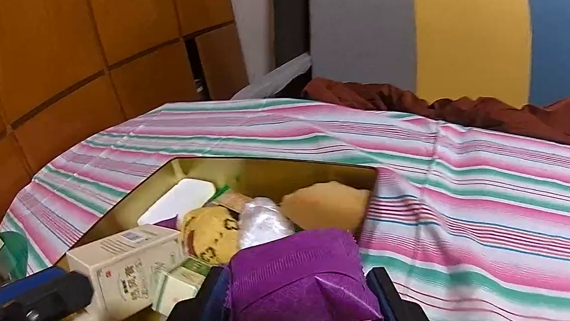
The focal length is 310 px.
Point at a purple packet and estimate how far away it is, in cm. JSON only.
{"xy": [299, 285], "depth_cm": 9.7}
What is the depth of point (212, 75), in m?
1.237
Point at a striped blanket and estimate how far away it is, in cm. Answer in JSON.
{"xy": [527, 267], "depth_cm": 20.8}
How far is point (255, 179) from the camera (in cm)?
34.8
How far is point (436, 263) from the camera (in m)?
0.238
